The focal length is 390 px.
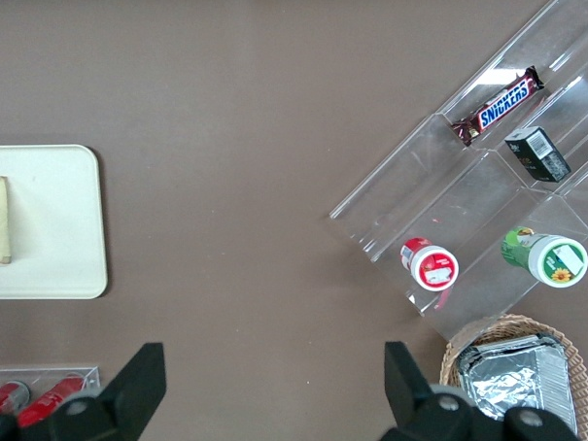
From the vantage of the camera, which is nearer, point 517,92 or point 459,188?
point 517,92

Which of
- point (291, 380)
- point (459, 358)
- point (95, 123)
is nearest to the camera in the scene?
point (459, 358)

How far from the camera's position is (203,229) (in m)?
0.634

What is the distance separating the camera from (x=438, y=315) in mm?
602

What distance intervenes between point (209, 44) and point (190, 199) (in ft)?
0.793

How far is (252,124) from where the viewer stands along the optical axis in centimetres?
60.4

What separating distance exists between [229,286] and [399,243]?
0.286 meters

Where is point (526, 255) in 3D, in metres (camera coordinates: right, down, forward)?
(0.250, 0.038, 0.413)

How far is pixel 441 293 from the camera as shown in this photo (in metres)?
0.538

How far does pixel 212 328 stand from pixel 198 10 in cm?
50.7

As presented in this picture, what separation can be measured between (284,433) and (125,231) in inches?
17.31

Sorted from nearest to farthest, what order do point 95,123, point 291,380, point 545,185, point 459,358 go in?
point 545,185
point 459,358
point 95,123
point 291,380

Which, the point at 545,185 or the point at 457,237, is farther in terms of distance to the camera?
the point at 457,237

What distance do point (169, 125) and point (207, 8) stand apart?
0.185 m

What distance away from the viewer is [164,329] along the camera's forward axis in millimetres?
663

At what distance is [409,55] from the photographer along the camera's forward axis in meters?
0.573

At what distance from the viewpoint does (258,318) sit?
2.136 ft

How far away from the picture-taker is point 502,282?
58.5 centimetres

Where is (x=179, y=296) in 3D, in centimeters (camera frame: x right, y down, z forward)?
(-19.2, 12.8, 65.4)

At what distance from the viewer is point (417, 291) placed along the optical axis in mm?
576

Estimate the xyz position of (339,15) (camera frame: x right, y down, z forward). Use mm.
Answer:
(68, -307, 570)

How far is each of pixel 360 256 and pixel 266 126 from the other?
0.841 feet

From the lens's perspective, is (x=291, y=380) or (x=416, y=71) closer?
(x=416, y=71)
